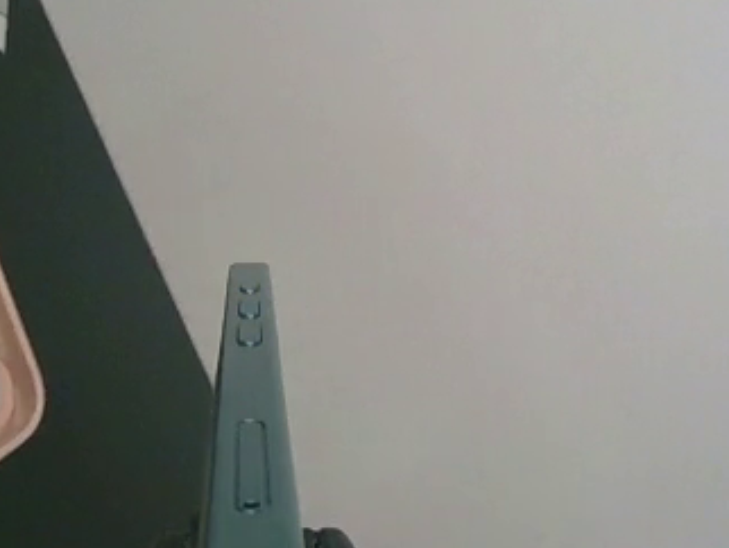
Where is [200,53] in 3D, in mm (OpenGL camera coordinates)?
(-120, 161, -637)

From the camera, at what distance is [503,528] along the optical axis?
61.4 centimetres

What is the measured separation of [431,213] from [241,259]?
0.487ft

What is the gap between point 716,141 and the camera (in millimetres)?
529

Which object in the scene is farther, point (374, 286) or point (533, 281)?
point (374, 286)

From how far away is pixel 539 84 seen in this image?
558 millimetres

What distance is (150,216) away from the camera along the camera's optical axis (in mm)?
674

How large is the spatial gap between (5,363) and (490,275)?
394 millimetres

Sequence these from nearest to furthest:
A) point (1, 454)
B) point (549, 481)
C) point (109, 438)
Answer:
point (1, 454) → point (109, 438) → point (549, 481)

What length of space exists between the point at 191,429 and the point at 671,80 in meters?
0.38

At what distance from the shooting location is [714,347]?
0.55 m

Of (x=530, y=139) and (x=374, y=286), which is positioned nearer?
(x=530, y=139)

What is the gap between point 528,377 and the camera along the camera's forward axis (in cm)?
59.0

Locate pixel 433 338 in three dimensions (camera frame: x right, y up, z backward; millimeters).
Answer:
(44, -43, -609)

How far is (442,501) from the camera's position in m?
0.63

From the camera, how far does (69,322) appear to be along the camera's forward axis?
562mm

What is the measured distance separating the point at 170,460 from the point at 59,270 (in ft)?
0.49

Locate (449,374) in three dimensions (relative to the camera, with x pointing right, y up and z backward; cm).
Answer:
(5.5, -6.7, -60.9)

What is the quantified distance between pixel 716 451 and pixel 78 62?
0.52m

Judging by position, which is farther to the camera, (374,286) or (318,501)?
(318,501)

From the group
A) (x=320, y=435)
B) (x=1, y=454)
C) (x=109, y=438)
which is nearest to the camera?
(x=1, y=454)

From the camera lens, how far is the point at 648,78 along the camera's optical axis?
1.757 ft

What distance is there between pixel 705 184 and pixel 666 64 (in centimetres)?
7.1
